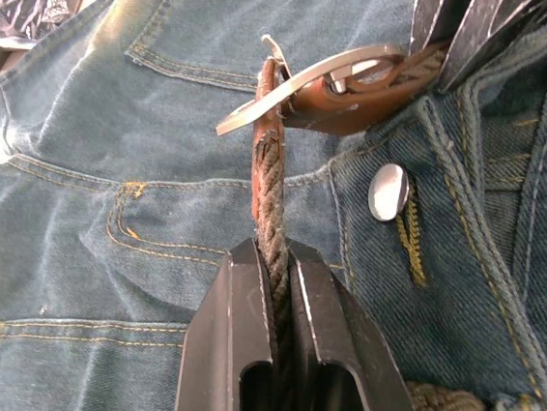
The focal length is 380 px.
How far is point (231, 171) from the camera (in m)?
0.173
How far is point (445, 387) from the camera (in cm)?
8.8
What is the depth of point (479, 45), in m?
0.088
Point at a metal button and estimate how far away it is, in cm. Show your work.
Location: (388, 190)
Endpoints: (383, 221), (393, 165)
Span in pixels = √((393 − 383)² + (221 − 165)²) = 57 px
Real span ≈ 1.6 cm
Depth = focal length × real span / span in pixels = 380 × 1.6 / 57 = 10.7 cm
